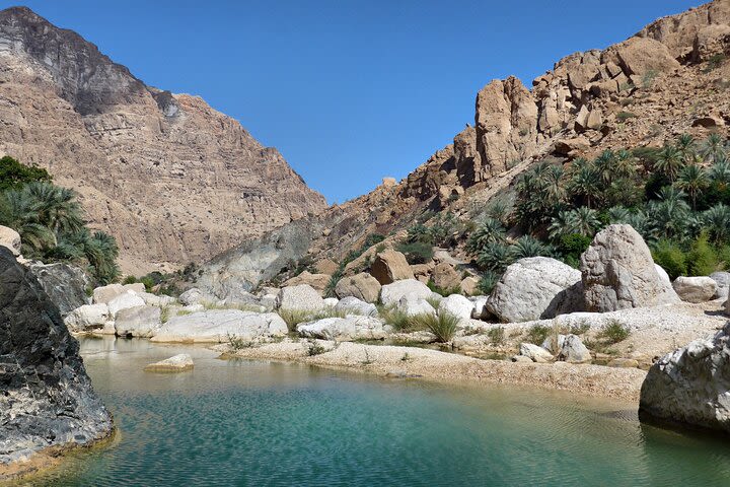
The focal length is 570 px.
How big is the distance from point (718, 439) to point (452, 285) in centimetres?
2946

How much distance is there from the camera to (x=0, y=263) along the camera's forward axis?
5.72 metres

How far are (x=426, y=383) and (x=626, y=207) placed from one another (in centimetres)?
3303

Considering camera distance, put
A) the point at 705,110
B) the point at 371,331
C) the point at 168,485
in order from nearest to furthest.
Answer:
the point at 168,485 → the point at 371,331 → the point at 705,110

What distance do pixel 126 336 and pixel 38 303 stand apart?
1523 centimetres

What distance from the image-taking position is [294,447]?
6.44 m

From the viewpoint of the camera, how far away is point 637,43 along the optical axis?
5944cm

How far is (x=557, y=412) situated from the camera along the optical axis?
8.16 meters

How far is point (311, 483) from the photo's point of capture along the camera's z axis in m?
5.34

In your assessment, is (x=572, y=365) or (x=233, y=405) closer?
(x=233, y=405)

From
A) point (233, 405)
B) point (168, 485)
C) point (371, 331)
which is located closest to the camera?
point (168, 485)

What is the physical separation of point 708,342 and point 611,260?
10568 mm

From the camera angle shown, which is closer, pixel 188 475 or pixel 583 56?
pixel 188 475

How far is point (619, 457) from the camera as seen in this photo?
6129 mm

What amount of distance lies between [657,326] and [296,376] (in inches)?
345

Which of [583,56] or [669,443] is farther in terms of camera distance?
[583,56]

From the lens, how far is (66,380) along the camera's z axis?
616 cm

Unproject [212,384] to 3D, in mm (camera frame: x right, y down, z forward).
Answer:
(-2764, 2544, 10281)

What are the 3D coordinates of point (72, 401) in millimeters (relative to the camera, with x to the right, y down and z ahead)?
(-3168, 1708, 6148)

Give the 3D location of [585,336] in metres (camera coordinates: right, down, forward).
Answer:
(5.51, 2.32, 14.19)

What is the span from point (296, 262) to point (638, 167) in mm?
37346

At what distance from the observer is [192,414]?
25.9 ft

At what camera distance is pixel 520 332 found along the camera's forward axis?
15773mm
